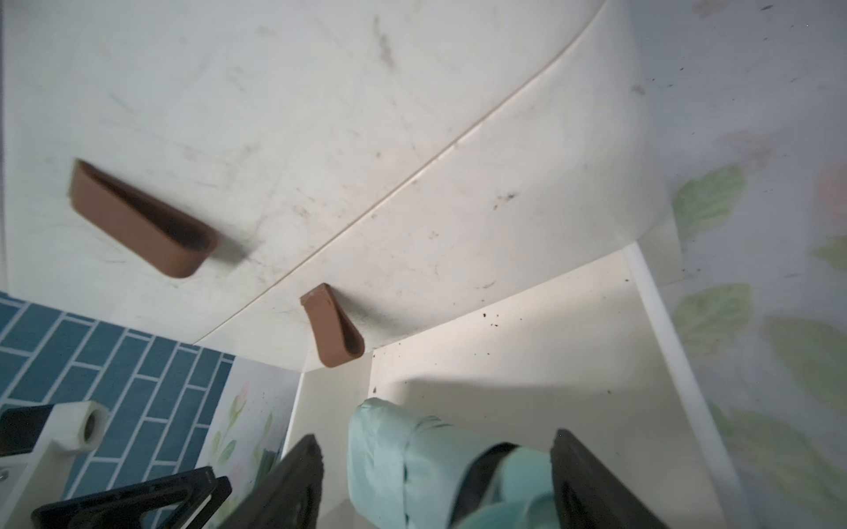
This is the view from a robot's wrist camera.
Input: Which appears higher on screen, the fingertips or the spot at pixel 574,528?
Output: In the picture, the fingertips appear higher than the spot at pixel 574,528.
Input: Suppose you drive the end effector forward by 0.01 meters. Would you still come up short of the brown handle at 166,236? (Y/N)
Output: Y
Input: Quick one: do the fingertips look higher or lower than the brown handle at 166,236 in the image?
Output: In the image, the fingertips appear lower than the brown handle at 166,236.
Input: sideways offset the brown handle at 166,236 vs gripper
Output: Should be 81 millimeters left.
